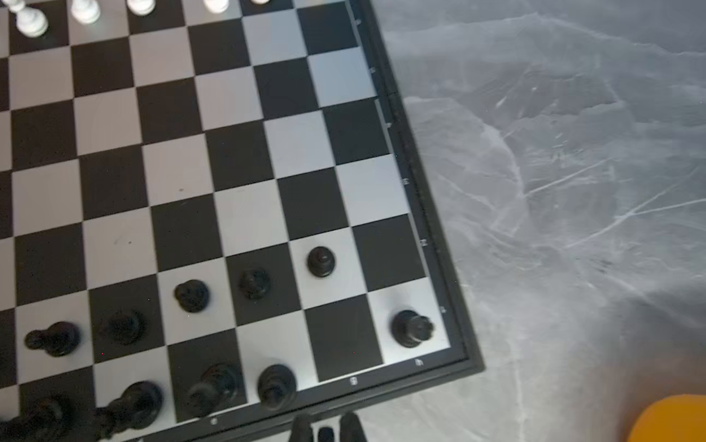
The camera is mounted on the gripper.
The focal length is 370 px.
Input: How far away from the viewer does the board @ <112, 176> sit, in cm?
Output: 20cm.
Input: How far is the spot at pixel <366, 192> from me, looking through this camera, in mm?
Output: Close to 216mm.
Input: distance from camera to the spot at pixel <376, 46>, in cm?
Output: It's roughly 24cm from the lens.
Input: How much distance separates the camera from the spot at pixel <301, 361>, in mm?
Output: 187mm or so.
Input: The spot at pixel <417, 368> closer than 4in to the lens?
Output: no
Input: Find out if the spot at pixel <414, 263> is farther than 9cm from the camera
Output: yes
